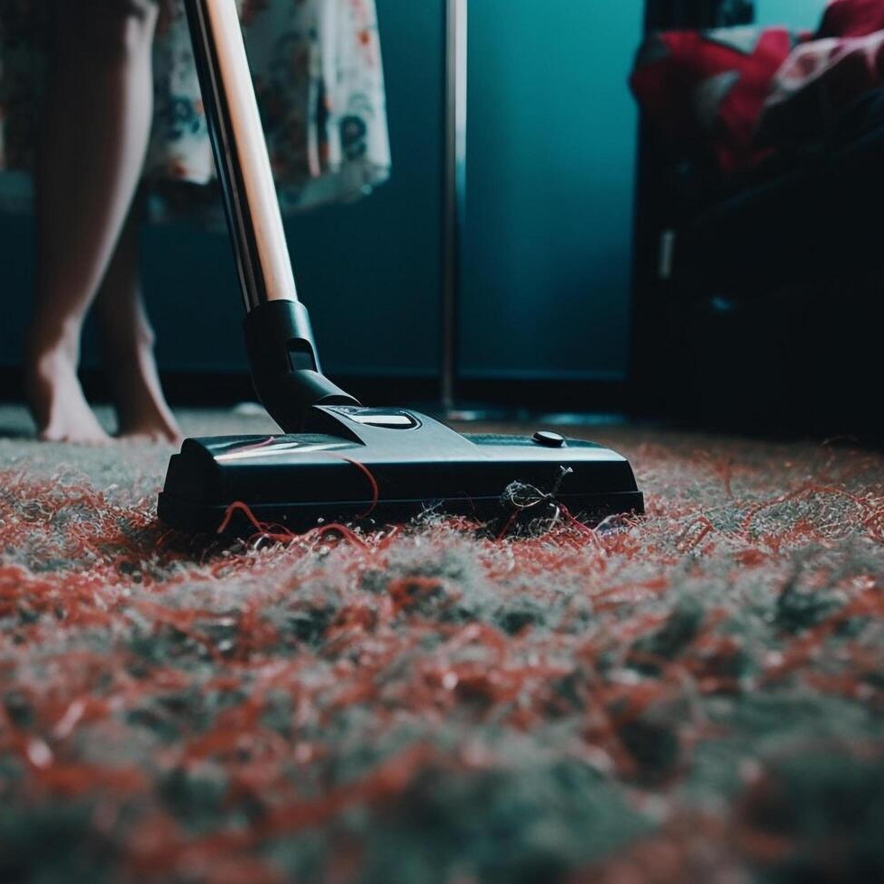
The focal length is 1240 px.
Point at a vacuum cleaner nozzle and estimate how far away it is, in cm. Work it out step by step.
Location: (386, 475)
Opposite edges: (169, 480), (632, 475)
Span in the image = √((632 − 169)² + (480 − 475)²) = 463 px
True span ≈ 24.7 cm
Distance from the camera = focal length × true span ÷ span in the image = 1240 × 24.7 ÷ 463 = 66.2 cm
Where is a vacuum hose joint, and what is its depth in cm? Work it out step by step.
Location: (288, 364)
Opposite edges: (266, 302), (303, 429)
Span in the image = √((303 − 266)² + (429 − 302)²) = 132 px
True span ≈ 8.3 cm
Distance from the camera = focal length × true span ÷ span in the image = 1240 × 8.3 ÷ 132 = 78.0 cm
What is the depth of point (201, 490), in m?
0.630
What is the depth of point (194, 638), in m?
0.504
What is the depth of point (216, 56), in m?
0.853
